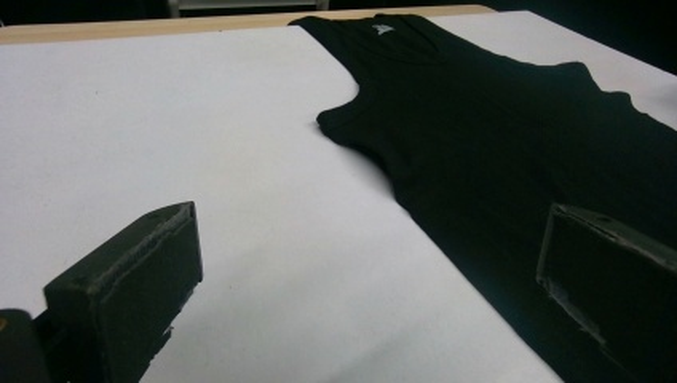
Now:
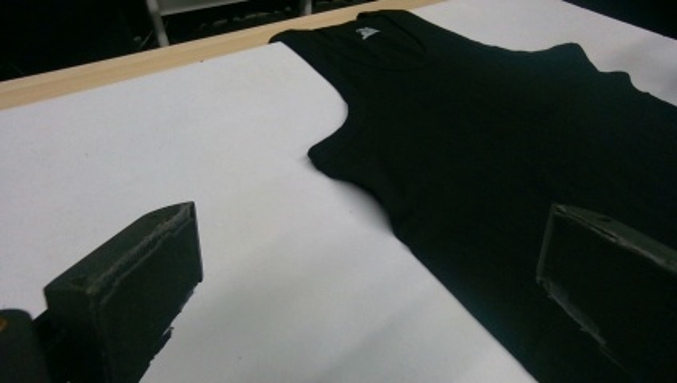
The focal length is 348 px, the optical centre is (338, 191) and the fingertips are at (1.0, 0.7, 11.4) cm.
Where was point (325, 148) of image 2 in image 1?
[334, 116]
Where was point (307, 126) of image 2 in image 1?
[317, 97]
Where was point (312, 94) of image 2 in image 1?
[324, 72]
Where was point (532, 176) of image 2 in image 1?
[533, 167]
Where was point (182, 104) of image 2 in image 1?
[197, 63]
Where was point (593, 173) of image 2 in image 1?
[591, 172]
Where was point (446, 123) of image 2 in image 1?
[453, 112]
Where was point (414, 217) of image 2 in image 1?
[416, 186]
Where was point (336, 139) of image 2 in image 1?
[345, 111]
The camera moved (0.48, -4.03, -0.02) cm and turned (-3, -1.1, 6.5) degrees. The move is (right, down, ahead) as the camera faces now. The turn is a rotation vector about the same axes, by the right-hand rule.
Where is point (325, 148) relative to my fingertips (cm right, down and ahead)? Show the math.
In image 1: (334, 116)
Lens distortion: small
Without the rotation = (334, 116) rotated by (3, 1.1, -6.5) degrees = (331, 97)
Parallax in y = 97 − 148 = -51 px
Pixels from centre = 97 − 191 = -94 px
Depth = (focal length × move down − pixels from centre × move ahead) / parallax = (348 × (-4.03) − (-94) × (-0.02)) / (-51) = (-1402.44 − 1.88) / (-51) = -1404.32 / (-51) = 27.5 cm
Right of the camera = (x − centre x) × depth / focal length = (325 − 338) × 27.5 / 348 = -1.0 cm
Down from the camera = (y − centre y) × depth / focal length = (148 − 191) × 27.5 / 348 = -3.4 cm
Offset = (right, down, depth) − fingertips = (-1.0, -3.4, 27.5) − (1.0, 0.7, 11.4) = (-2.0, -4.1, 16.1) cm
Between the fingers? no
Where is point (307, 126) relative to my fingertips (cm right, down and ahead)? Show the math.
In image 1: (317, 97)
Lens distortion: small
Without the rotation = (317, 97) rotated by (3, 1.1, -6.5) degrees = (312, 80)
Parallax in y = 80 − 126 = -46 px
Pixels from centre = 80 − 191 = -111 px
Depth = (focal length × move down − pixels from centre × move ahead) / parallax = (348 × (-4.03) − (-111) × (-0.02)) / (-46) = (-1402.44 − 2.22) / (-46) = -1404.66 / (-46) = 30.5 cm
Right of the camera = (x − centre x) × depth / focal length = (307 − 338) × 30.5 / 348 = -2.7 cm
Down from the camera = (y − centre y) × depth / focal length = (126 − 191) × 30.5 / 348 = -5.7 cm
Offset = (right, down, depth) − fingertips = (-2.7, -5.7, 30.5) − (1.0, 0.7, 11.4) = (-3.7, -6.4, 19.1) cm
Between the fingers? no
